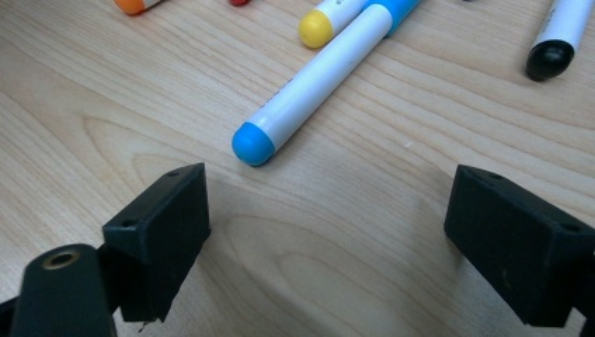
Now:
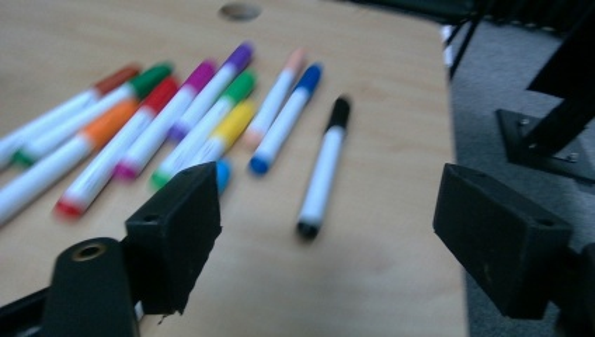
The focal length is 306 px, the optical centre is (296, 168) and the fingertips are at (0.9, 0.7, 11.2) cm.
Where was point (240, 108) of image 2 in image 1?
out of view
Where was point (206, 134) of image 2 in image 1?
out of view
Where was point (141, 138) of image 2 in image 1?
out of view
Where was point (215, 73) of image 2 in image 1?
out of view
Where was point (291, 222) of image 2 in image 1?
[515, 54]
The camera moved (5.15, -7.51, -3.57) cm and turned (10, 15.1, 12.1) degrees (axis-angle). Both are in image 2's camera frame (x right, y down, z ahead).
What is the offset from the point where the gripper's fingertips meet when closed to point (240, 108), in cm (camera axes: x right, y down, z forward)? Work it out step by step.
Same point in image 1: out of view, so can't triangulate
Estimated depth ≈ 23.9 cm
Right of the camera = (x - centre x) · depth / focal length = (240 - 296) · 23.9 / 306 = -4.4 cm
Down from the camera = (y - centre y) · depth / focal length = (108 - 168) · 23.9 / 306 = -4.7 cm
Offset = (right, down, depth) - fingertips = (-4.4, -4.7, 23.9) - (0.9, 0.7, 11.2) = (-5.3, -5.4, 12.7) cm
Between the fingers? no
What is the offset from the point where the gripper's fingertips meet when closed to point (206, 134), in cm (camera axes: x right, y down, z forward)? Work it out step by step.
Same point in image 1: out of view, so can't triangulate
Estimated depth ≈ 22.2 cm
Right of the camera = (x - centre x) · depth / focal length = (206 - 296) · 22.2 / 306 = -6.5 cm
Down from the camera = (y - centre y) · depth / focal length = (134 - 168) · 22.2 / 306 = -2.5 cm
Offset = (right, down, depth) - fingertips = (-6.5, -2.5, 22.2) - (0.9, 0.7, 11.2) = (-7.4, -3.2, 11.0) cm
Between the fingers? no
